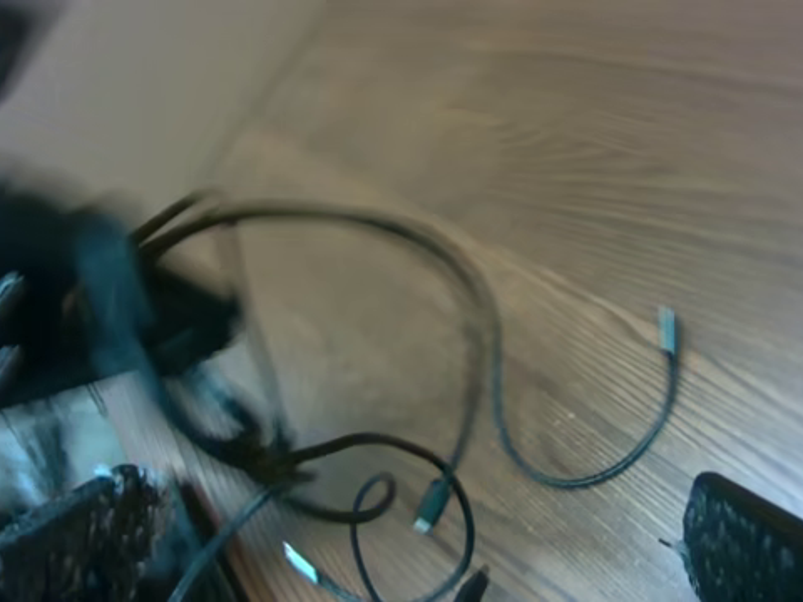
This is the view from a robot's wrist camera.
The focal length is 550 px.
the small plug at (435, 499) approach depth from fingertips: 23.4cm
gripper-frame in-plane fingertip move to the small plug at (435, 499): right by 0.4cm / down by 23.3cm
